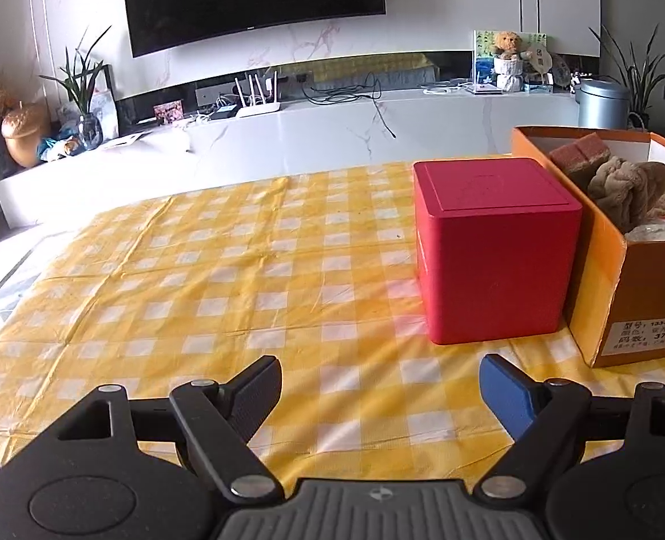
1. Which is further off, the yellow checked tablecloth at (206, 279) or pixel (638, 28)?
pixel (638, 28)
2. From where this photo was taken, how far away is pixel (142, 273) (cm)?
around 50.1 cm
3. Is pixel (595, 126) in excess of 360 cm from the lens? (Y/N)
N
